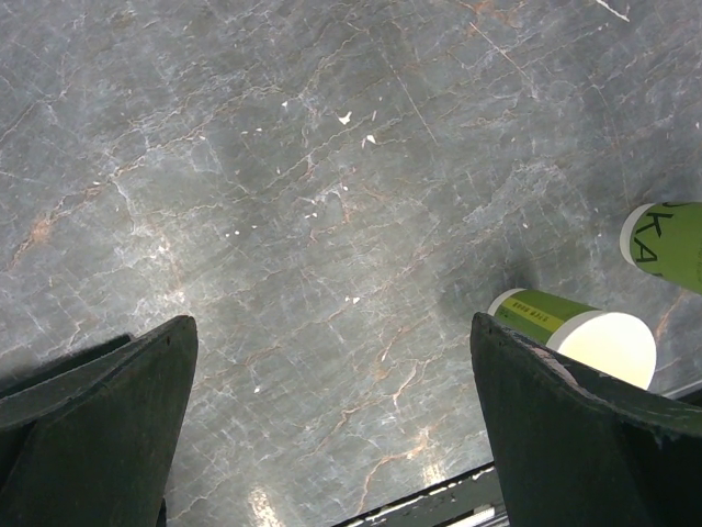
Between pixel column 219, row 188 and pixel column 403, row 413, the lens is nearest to pixel column 219, row 188.
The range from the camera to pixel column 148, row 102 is 12.7 inches.
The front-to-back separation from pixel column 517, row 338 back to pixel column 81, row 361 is 9.0 inches.
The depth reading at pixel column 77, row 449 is 3.1 inches.
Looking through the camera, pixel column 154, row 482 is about 4.4 inches away.
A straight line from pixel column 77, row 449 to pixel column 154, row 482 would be 1.5 inches long.
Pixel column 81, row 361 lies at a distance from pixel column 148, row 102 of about 7.7 inches.
